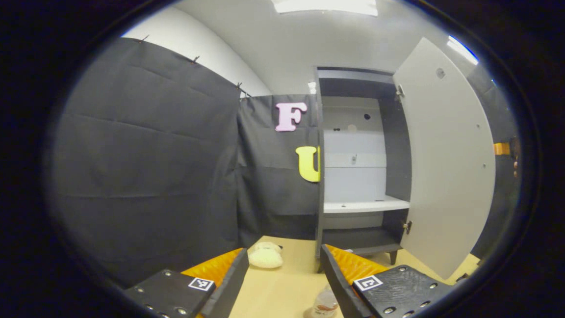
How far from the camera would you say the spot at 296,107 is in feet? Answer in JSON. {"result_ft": 4.7}
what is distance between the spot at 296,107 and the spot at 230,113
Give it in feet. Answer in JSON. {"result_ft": 2.1}
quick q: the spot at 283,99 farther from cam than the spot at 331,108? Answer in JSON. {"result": true}
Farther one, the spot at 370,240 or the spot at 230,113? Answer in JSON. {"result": "spot at 230,113"}
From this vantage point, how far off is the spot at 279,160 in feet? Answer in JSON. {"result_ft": 4.4}
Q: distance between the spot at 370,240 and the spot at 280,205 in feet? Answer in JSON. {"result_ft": 2.7}
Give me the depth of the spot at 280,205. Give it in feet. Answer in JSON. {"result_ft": 4.2}
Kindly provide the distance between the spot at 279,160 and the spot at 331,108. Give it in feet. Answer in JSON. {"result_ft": 2.2}
